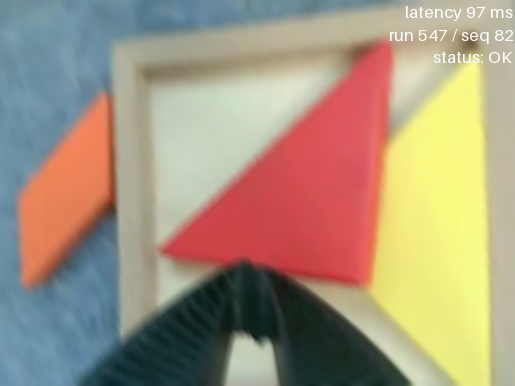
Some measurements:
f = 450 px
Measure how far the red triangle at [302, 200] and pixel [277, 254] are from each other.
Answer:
1.7 cm.
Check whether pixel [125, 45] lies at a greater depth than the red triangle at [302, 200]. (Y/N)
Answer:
Y.
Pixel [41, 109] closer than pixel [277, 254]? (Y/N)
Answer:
N.
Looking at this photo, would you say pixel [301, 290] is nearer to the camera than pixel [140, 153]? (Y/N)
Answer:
Y.
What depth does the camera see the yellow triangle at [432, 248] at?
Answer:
12.5 cm.
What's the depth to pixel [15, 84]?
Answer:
17.5 cm.
